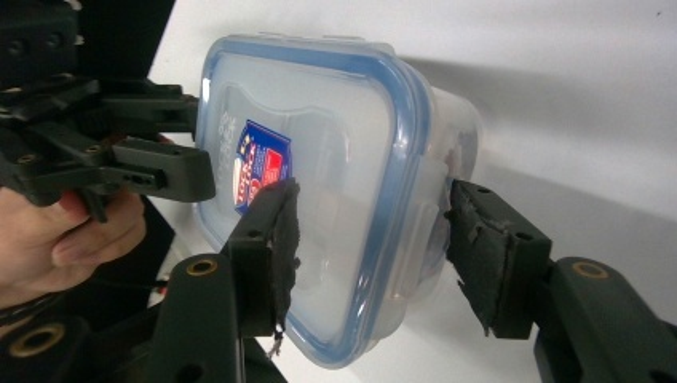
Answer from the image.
Query: distance from point (617, 117) to point (163, 165)?
(A) 0.16 m
(B) 0.25 m
(C) 0.38 m
(D) 0.11 m
Result: (A) 0.16 m
Query: distance from point (292, 115) to point (154, 117)?
(A) 0.14 m
(B) 0.33 m
(C) 0.21 m
Result: (A) 0.14 m
Query: distance from point (519, 294) to point (388, 232)? (in m)
Result: 0.03 m
Query: Which one is farther, camera-wise: point (154, 117) or point (292, 115)?
(A) point (292, 115)
(B) point (154, 117)
Result: (B) point (154, 117)
Query: How far from the camera would you say point (163, 165) is?
(A) 0.25 m
(B) 0.14 m
(C) 0.75 m
(D) 0.43 m
Result: (B) 0.14 m
Query: What's the camera depth reading for point (519, 294)?
(A) 0.03 m
(B) 0.07 m
Result: (B) 0.07 m
Query: Of point (388, 232) and point (617, 117), is the latter farther from the camera?
(A) Yes
(B) No
Result: (A) Yes
Query: i need the depth for point (48, 82)
(A) 0.09 m
(B) 0.19 m
(C) 0.05 m
(D) 0.38 m
Result: (B) 0.19 m
